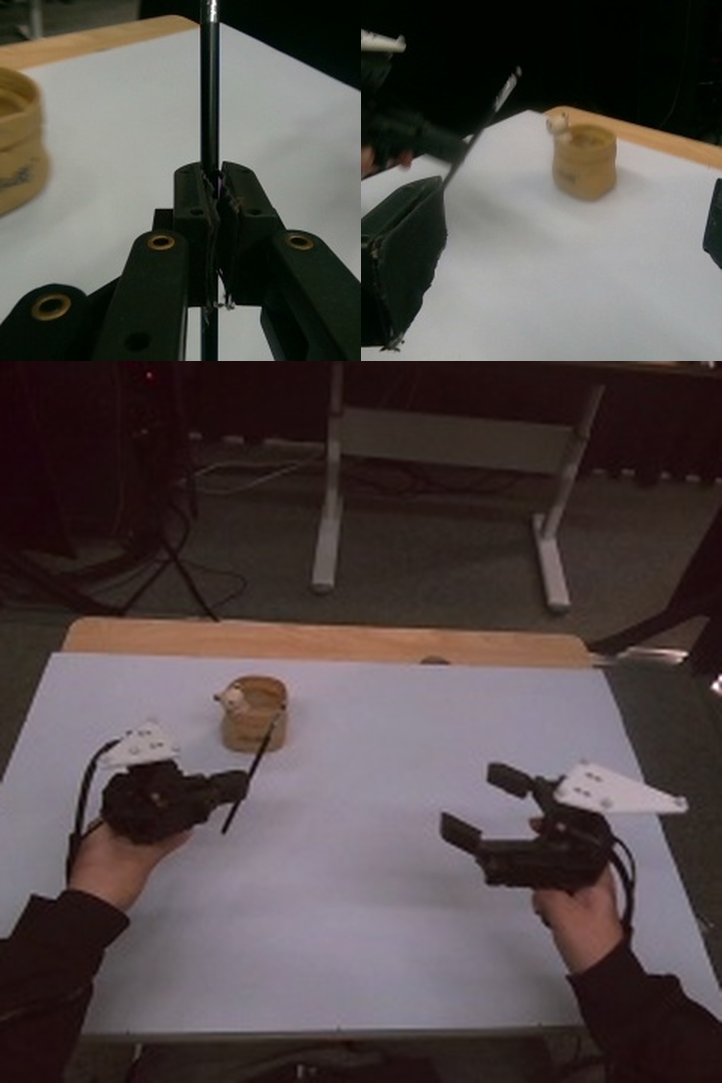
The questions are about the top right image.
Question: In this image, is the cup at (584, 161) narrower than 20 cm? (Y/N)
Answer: Y

